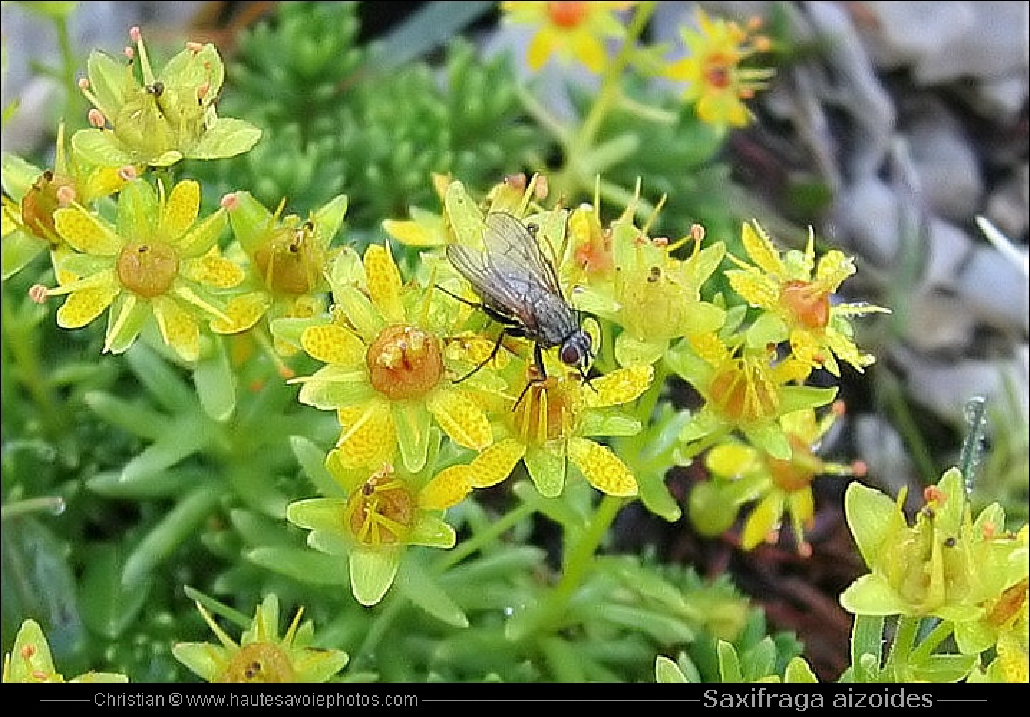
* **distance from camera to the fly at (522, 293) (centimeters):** 8.6
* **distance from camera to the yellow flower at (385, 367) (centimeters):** 8.6
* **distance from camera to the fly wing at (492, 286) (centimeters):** 8.6
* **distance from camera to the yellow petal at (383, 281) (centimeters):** 8.7
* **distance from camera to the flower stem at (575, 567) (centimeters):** 10.2
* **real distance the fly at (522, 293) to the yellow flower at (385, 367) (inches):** 0.3
